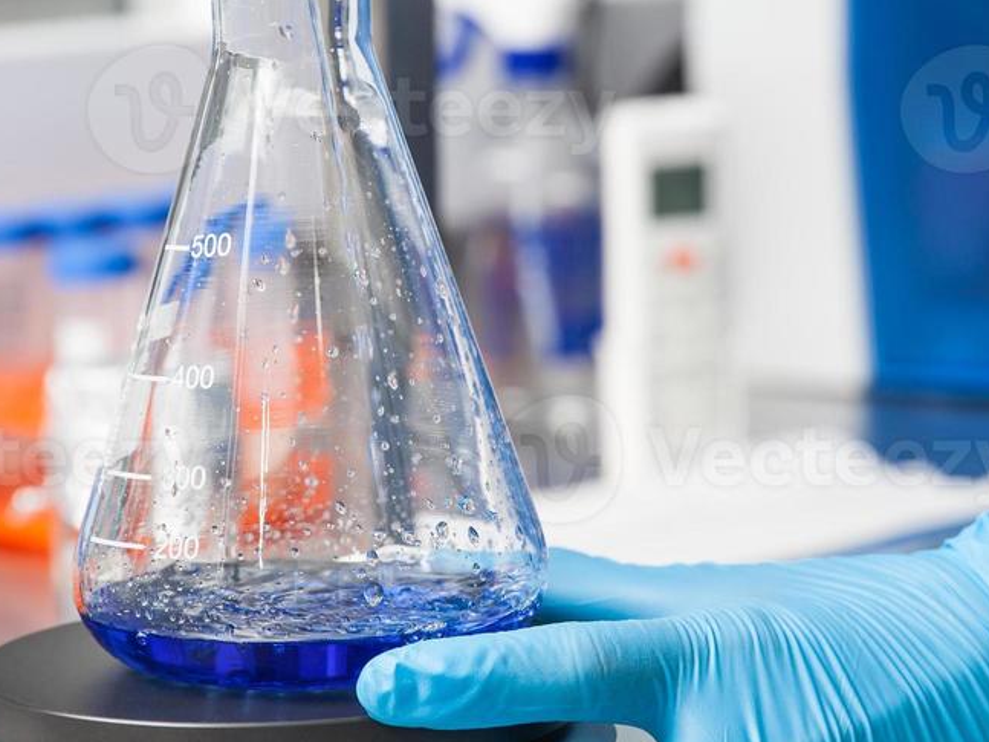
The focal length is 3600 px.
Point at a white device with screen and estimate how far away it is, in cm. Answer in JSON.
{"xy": [664, 276], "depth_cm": 144.6}
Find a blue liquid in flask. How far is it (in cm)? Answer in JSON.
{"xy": [298, 620], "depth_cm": 74.4}
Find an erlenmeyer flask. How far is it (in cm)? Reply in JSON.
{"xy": [300, 343], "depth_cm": 76.4}
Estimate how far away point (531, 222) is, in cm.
163.5
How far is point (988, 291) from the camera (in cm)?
155.3
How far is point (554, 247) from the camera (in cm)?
164.0
